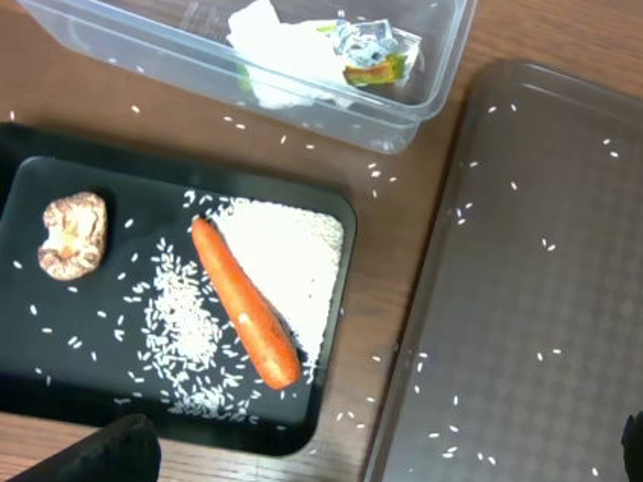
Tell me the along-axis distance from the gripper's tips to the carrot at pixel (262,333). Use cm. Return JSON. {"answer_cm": 21.9}
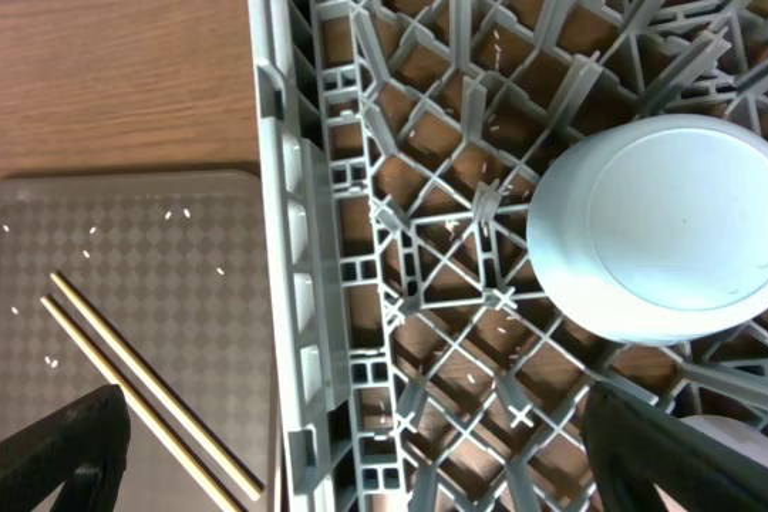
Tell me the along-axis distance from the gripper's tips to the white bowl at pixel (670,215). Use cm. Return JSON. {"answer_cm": 11.7}
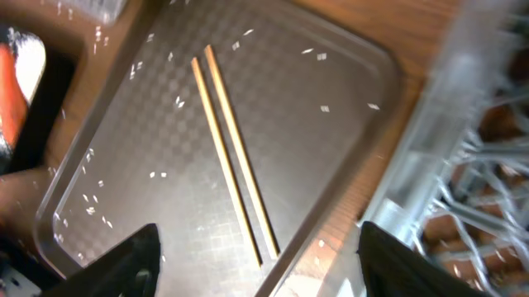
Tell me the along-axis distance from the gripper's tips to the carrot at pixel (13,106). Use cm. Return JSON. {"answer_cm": 26.2}
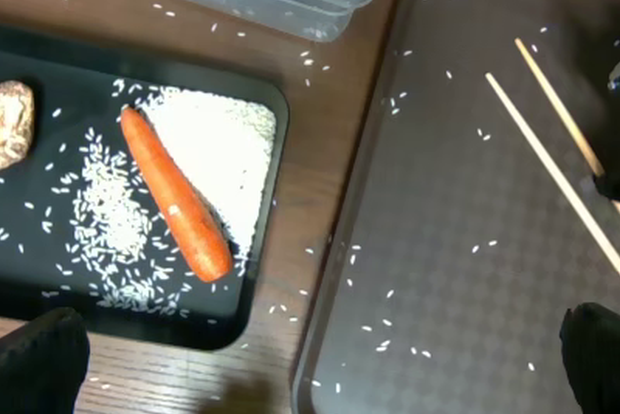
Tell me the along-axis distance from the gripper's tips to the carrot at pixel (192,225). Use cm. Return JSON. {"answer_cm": 21.9}
